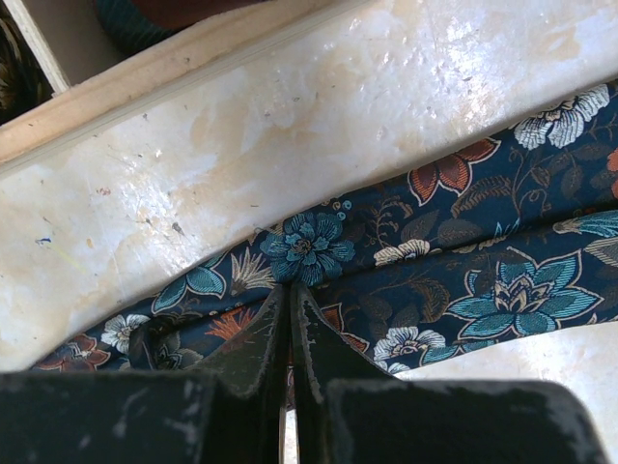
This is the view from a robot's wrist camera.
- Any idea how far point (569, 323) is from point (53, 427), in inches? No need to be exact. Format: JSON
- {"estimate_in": 6}
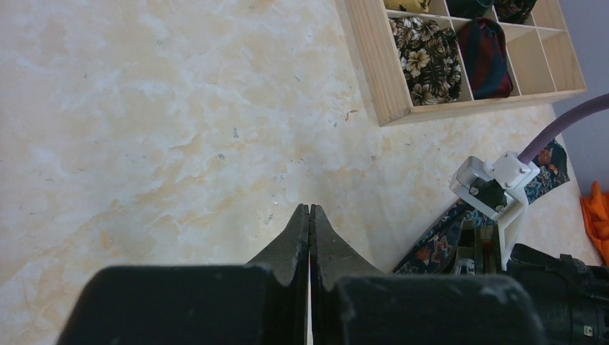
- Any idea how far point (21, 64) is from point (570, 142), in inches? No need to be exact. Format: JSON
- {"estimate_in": 32}
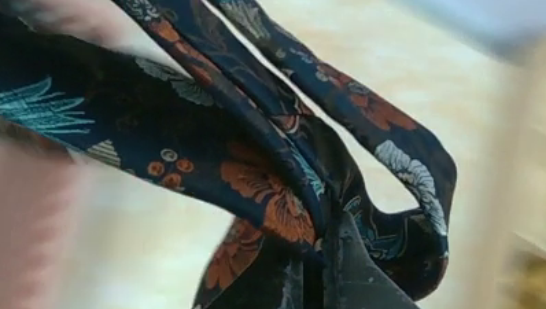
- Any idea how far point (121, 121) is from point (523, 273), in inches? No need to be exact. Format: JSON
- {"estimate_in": 19}
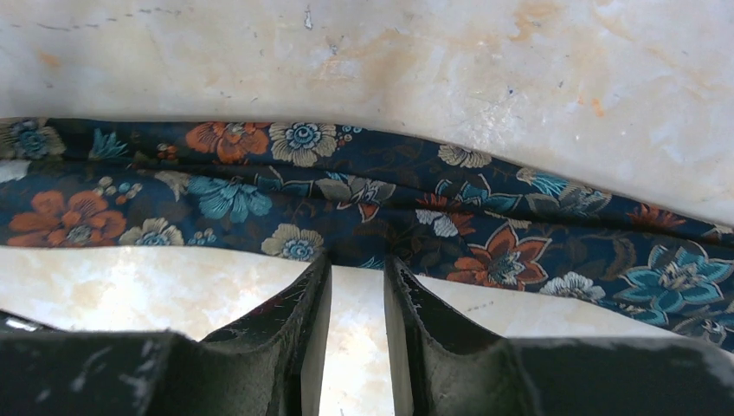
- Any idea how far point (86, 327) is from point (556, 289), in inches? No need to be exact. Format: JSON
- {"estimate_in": 8}
